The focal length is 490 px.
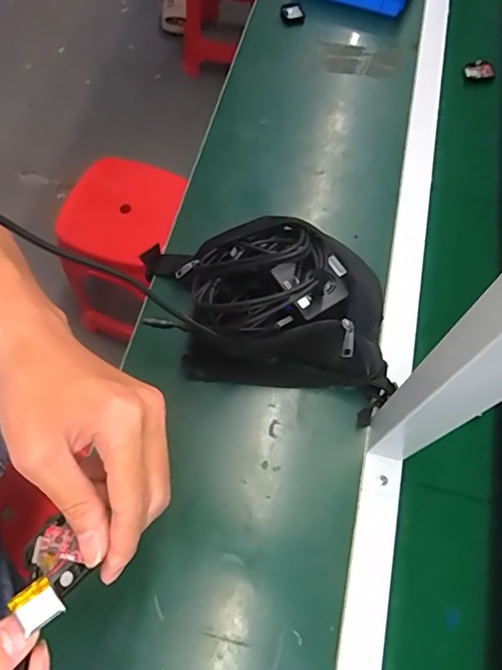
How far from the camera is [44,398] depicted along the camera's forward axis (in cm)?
25.2

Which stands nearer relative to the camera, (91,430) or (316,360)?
(91,430)

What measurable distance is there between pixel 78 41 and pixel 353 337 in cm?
187.8

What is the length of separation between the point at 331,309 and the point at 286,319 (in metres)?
0.053

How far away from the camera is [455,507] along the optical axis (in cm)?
53.0

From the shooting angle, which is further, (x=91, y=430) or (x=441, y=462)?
(x=441, y=462)

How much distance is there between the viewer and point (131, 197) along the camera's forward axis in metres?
1.045

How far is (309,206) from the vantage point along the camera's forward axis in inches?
26.83

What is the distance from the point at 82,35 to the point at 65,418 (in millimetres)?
2072

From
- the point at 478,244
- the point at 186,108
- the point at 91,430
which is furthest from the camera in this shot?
the point at 186,108

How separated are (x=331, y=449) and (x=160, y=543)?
206mm

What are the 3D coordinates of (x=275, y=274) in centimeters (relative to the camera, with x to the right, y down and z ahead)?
(2.7, -6.6, 53.0)

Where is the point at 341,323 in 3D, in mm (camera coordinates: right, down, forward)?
(95, -12, 515)

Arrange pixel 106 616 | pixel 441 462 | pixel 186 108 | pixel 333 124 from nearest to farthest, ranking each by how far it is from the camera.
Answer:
pixel 106 616 < pixel 441 462 < pixel 333 124 < pixel 186 108

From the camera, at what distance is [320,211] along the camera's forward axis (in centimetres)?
68.1

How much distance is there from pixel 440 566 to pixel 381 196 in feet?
1.542

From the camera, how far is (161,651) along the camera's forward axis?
1.561 feet

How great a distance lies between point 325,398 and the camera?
57.6 cm

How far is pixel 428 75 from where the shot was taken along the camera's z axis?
2.531 ft

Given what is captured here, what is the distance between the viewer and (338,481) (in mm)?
538

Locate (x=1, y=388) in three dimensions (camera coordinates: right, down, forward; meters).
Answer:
(-0.133, 0.029, 0.261)

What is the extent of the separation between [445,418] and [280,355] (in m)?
0.196

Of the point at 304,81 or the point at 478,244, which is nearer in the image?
the point at 478,244
